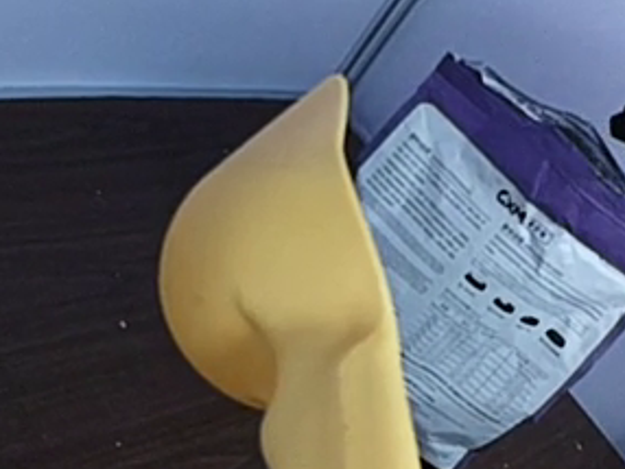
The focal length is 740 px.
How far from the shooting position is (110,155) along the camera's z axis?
28.53 inches

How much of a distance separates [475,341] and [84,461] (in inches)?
11.92

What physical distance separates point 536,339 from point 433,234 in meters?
0.113

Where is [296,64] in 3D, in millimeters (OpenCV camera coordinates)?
(-24, -240, 1020)

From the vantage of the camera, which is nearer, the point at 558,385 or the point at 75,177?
the point at 558,385

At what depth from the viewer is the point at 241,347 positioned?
0.130 m

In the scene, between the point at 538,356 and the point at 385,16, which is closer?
the point at 538,356

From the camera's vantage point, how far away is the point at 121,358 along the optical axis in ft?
1.826

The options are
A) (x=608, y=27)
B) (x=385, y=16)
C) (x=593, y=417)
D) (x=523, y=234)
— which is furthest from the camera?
(x=385, y=16)

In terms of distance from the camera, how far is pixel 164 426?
53.5cm

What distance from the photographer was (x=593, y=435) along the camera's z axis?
0.831 meters

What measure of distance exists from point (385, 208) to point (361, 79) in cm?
58.3

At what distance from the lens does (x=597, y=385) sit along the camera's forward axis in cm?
91.1

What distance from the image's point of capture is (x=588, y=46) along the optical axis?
871 millimetres

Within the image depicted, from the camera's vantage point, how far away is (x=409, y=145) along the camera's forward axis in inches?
21.77

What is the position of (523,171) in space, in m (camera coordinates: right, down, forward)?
(0.150, -0.046, 0.510)

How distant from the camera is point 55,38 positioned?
0.723 meters

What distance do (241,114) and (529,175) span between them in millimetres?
493

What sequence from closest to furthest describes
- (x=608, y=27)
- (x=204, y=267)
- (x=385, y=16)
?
(x=204, y=267) → (x=608, y=27) → (x=385, y=16)

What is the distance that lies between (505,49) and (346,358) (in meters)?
0.918

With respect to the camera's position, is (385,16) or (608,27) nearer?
(608,27)

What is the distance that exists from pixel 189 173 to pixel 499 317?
38.1 cm

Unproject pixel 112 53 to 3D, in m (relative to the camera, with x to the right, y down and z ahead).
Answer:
(-0.224, -0.203, 0.789)
